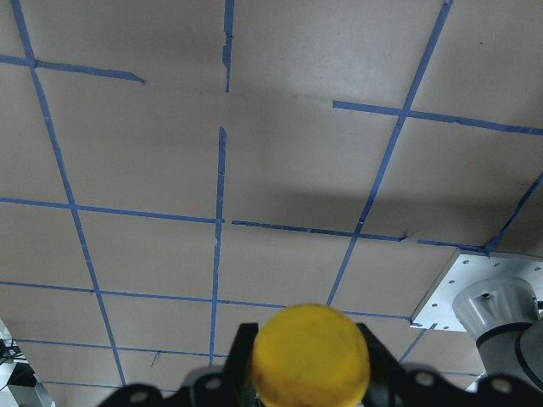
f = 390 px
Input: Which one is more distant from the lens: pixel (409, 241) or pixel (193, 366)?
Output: pixel (193, 366)
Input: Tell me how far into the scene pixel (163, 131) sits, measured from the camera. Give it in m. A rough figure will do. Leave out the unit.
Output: 0.55
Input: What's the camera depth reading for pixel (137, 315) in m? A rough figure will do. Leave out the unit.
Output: 0.87
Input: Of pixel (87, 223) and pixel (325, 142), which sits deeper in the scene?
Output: pixel (87, 223)
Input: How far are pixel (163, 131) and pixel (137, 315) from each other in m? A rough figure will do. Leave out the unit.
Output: 0.49
